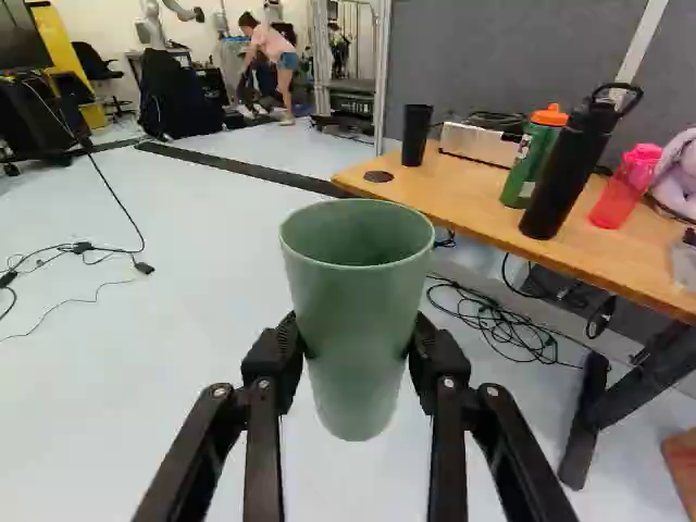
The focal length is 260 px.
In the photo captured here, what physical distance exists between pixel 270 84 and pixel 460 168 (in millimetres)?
4683

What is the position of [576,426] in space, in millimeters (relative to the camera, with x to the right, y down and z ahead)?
(755, 531, 865)

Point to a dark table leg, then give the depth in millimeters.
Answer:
(587,425), 858 millimeters

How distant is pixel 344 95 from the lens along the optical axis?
3479 millimetres

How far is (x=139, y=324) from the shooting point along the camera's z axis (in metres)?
1.193

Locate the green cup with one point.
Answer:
(358, 327)

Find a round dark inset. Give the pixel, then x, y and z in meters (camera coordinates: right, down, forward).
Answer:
(380,177), at (0.071, -0.284, 0.783)

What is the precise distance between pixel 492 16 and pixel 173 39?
20.515ft

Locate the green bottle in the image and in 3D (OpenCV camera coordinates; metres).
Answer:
[532, 162], at (0.388, -0.240, 0.566)

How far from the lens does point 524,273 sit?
126.3 cm

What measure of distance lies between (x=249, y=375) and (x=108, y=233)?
7.842 ft

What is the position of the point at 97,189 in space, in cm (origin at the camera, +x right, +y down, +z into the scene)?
(-238.6, -75.6, 235.2)

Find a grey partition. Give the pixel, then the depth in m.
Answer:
[511,49], 0.835 m

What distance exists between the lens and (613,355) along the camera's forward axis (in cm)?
106.5

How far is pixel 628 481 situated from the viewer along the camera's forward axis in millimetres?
757

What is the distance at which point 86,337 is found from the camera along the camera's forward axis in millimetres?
1136

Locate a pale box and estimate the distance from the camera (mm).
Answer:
(475, 145), 863 mm

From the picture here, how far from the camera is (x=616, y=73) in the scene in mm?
708

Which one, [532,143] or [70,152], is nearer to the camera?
[532,143]

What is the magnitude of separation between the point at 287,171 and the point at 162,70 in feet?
7.519

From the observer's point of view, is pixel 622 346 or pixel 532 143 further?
pixel 622 346

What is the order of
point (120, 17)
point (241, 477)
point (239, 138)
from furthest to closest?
point (120, 17), point (239, 138), point (241, 477)

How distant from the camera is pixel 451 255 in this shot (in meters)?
1.617
